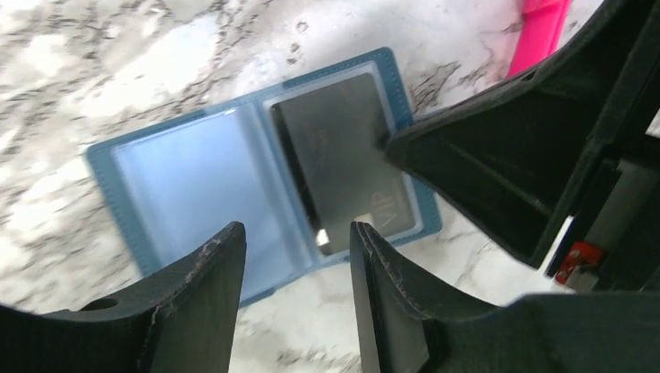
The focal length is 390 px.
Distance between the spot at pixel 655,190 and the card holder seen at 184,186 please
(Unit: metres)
0.173

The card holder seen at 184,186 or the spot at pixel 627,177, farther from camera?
card holder seen at 184,186

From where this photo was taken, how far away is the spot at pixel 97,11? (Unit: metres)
0.173

